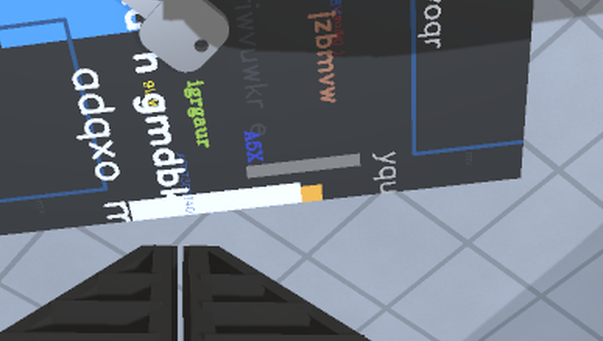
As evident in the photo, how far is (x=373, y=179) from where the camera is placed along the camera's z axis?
0.264 metres

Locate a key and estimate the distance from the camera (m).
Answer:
(167, 17), 0.221 m

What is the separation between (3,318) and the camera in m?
0.295

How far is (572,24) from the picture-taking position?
0.823 feet

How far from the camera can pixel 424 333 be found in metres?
0.319

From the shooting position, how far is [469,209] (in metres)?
0.287

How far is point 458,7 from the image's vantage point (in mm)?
233
